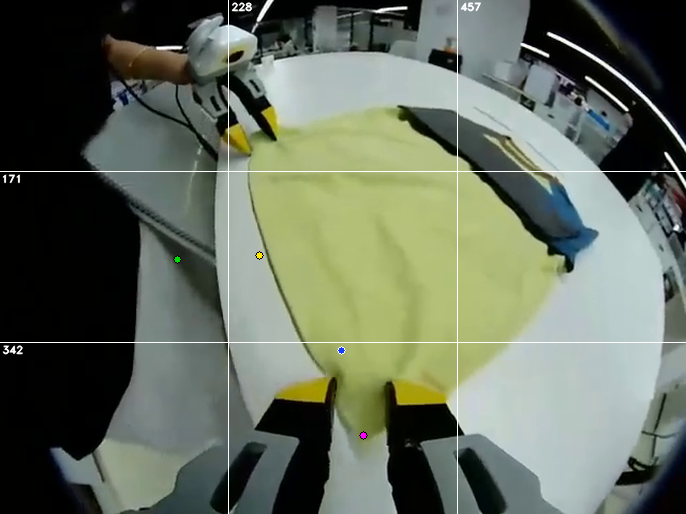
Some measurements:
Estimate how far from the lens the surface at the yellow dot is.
16.1 cm
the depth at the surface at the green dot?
16.1 cm
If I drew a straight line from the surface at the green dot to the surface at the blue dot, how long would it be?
16.8 cm
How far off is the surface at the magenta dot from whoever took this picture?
10.3 cm
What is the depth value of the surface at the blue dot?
12.7 cm
